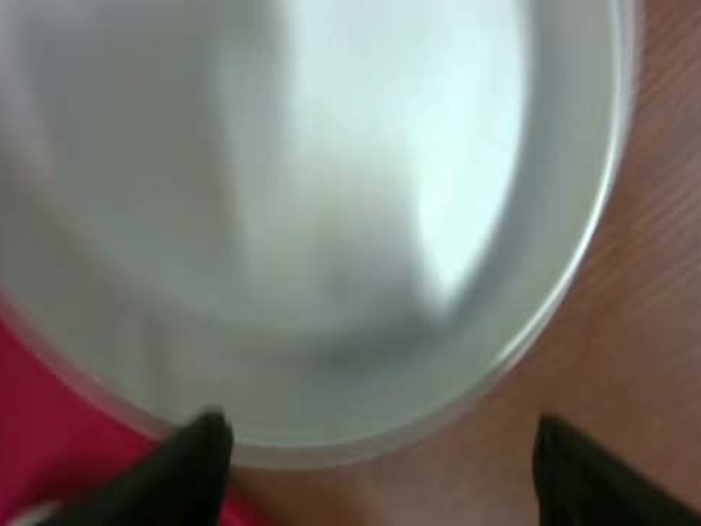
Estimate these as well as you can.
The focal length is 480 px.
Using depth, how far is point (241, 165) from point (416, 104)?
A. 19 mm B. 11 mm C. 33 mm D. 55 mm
D
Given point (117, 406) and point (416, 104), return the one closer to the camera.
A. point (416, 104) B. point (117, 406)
A
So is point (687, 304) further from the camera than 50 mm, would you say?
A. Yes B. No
A
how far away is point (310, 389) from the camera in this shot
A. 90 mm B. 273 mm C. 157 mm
C
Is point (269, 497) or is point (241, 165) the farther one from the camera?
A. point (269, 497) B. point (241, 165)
A
